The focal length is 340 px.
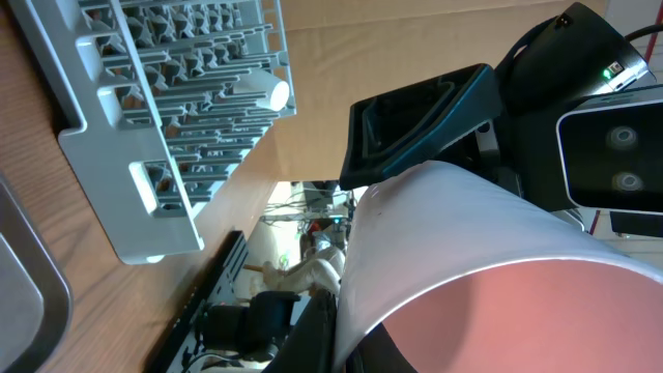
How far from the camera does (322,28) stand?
81.4 cm

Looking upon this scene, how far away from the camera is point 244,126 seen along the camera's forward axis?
0.654 metres

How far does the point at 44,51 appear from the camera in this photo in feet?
0.893

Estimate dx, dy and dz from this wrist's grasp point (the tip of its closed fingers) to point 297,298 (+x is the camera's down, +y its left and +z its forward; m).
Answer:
(0.123, 0.050, 0.376)

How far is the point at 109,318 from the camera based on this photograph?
358 mm

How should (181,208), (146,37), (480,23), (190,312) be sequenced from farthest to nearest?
1. (480,23)
2. (190,312)
3. (146,37)
4. (181,208)

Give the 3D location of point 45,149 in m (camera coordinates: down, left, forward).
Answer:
(-0.034, 0.257, 0.296)

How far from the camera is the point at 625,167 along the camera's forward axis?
0.133 m

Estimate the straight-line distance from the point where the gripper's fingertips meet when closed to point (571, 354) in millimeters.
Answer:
83

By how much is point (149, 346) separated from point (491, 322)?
17.23 inches

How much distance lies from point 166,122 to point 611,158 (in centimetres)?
45.1

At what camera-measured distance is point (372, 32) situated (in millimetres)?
802

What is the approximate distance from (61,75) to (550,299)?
0.362 metres

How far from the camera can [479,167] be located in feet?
0.569

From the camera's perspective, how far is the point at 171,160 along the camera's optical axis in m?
0.312

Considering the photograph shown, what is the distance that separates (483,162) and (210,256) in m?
0.515

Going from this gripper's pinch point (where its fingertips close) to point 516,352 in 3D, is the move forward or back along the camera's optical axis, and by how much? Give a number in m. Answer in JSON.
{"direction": "forward", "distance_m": 0.024}

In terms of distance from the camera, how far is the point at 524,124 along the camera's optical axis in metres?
0.167

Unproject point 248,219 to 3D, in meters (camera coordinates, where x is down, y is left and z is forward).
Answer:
(0.070, 0.191, 0.748)

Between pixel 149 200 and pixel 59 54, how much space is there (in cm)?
14.3

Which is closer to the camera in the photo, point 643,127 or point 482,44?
point 643,127

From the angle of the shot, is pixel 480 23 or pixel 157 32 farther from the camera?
pixel 480 23

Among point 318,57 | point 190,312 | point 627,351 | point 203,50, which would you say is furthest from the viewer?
point 318,57

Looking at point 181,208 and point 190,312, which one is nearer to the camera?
point 181,208

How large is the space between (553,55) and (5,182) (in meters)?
0.382

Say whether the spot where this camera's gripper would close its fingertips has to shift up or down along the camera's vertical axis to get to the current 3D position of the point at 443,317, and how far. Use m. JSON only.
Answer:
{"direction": "down", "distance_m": 0.018}

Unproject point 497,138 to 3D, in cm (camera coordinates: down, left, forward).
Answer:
(-2.6, -8.5, 17.4)
